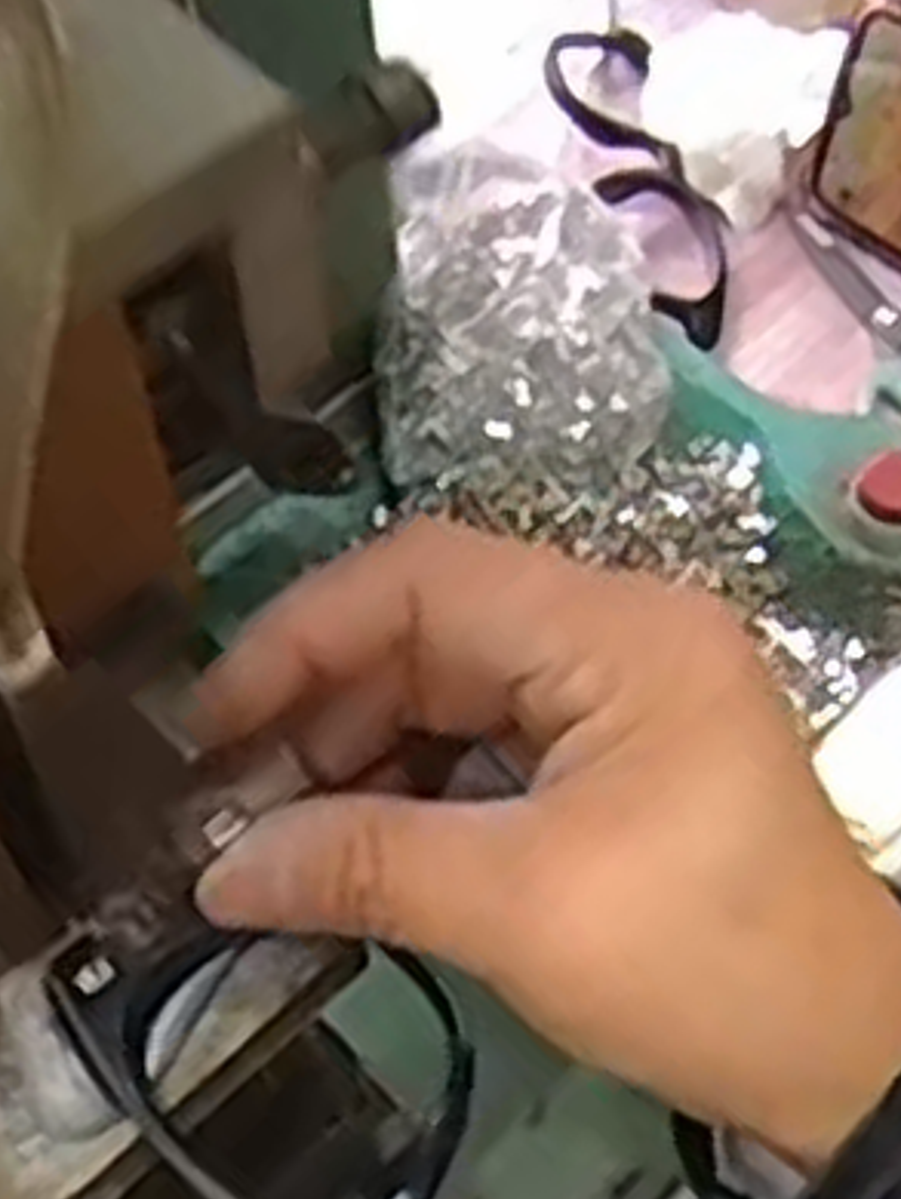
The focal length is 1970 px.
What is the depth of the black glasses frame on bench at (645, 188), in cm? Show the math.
Edge pixels: (583, 31), (715, 346)
Physical span ≈ 11.4 cm
Span in pixels = √((715 - 583)² + (346 - 31)²) = 342 px
Depth = focal length × physical span / span in pixels = 1970 × 11.4 / 342 = 65.7 cm
